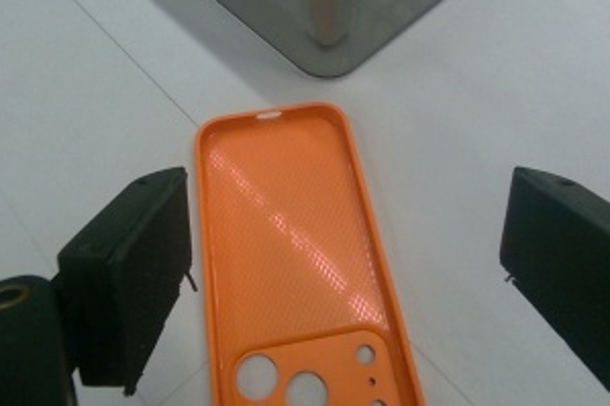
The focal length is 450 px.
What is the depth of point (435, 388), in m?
0.174
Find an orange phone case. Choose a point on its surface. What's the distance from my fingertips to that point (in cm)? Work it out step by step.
Where the fingertips would meet: pixel (340, 198), depth ≈ 11.2 cm
Orange phone case: pixel (300, 309), depth ≈ 18.7 cm
Ahead = object depth - fingertip depth = 18.7 - 11.2 = 7.5 cm
Right of the fingertips ≈ -1.1 cm
Down from the fingertips ≈ 5.1 cm
Straight-line distance = sqrt(ahead^2 + right^2 + down^2) = sqrt(7.5^2 + (-1.1)^2 + 5.1^2) = 9.1 cm
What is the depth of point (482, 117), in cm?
23.1
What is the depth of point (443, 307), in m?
0.188
